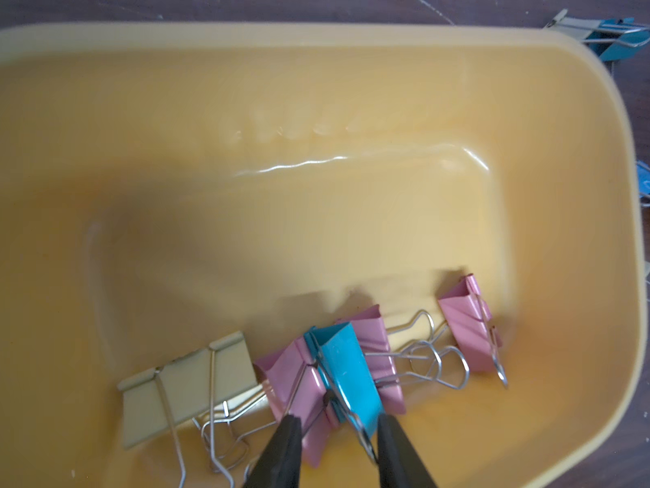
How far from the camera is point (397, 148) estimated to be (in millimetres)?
159

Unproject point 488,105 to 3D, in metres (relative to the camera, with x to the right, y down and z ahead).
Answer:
(0.081, -0.064, 0.137)

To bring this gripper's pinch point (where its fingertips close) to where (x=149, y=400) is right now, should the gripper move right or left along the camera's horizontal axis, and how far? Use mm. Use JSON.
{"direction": "left", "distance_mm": 78}

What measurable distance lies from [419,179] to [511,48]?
72 mm

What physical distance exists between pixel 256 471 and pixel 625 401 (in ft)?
0.556

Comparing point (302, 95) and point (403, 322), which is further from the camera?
point (403, 322)

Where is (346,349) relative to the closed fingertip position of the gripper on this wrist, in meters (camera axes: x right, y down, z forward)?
(0.006, -0.010, 0.035)

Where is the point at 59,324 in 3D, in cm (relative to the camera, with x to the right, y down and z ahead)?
(-9.4, 2.7, 9.9)

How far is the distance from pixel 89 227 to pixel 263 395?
10.3 cm

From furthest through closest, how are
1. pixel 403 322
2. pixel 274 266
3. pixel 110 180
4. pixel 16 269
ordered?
pixel 403 322 → pixel 274 266 → pixel 110 180 → pixel 16 269

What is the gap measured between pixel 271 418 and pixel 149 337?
0.226 ft

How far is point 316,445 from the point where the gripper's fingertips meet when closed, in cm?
5.1

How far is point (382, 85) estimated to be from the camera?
10.3 centimetres

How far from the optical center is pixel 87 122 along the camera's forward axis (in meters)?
0.080

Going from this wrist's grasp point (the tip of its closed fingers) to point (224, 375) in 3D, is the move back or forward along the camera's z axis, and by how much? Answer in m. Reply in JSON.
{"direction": "forward", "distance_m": 0.029}

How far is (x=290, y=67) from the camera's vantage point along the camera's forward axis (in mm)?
83

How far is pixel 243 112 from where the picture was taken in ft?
0.320

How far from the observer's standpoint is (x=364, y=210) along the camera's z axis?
0.507 ft

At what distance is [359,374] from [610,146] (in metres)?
0.153

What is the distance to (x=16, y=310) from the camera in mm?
84

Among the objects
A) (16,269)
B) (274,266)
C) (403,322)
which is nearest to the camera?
(16,269)

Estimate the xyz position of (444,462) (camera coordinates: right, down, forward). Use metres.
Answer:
(0.056, 0.095, 0.119)

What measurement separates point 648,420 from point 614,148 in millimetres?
286

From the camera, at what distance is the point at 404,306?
161 mm

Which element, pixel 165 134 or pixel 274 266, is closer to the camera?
pixel 165 134

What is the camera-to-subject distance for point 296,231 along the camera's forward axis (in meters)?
0.143

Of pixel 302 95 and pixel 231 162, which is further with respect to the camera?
pixel 231 162
